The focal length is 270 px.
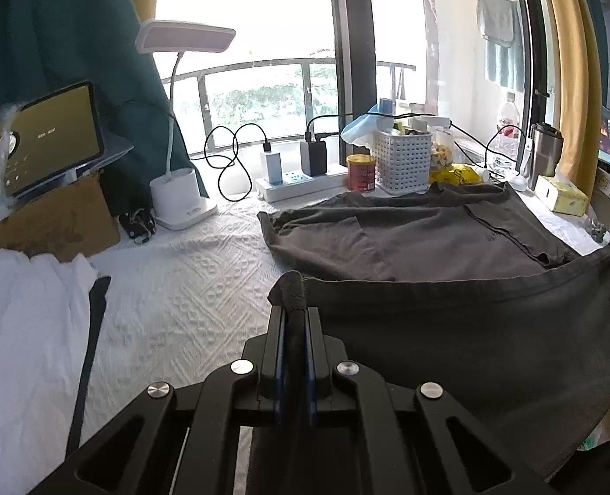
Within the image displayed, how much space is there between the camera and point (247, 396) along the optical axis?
6.6 cm

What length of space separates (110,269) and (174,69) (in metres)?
0.298

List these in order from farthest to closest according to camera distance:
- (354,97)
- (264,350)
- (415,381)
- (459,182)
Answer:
(354,97), (459,182), (415,381), (264,350)

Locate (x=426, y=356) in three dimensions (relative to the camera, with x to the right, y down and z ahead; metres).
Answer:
(0.069, 0.061, 0.131)

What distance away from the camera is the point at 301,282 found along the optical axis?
129mm

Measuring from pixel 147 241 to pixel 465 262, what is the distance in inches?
18.13

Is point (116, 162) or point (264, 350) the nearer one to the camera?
point (264, 350)

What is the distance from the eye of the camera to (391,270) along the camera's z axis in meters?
0.299

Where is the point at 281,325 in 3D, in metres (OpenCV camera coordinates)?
(-0.009, 0.029, 0.097)

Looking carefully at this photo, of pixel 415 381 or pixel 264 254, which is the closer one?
pixel 415 381

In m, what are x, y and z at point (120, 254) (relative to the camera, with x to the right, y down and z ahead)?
(-0.274, 0.010, 0.334)

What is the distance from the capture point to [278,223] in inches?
15.29

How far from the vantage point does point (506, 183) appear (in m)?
0.434

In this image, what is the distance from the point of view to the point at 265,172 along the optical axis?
1.591 ft

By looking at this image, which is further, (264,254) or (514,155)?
(514,155)

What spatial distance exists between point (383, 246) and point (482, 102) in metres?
2.294

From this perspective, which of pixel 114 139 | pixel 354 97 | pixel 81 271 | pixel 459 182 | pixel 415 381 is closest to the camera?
pixel 415 381

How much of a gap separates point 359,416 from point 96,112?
1.601ft

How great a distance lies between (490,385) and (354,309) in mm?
106

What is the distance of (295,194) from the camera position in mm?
490

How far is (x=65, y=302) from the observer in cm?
22.0

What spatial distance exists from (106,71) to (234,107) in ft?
4.918

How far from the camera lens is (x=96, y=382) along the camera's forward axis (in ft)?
0.565
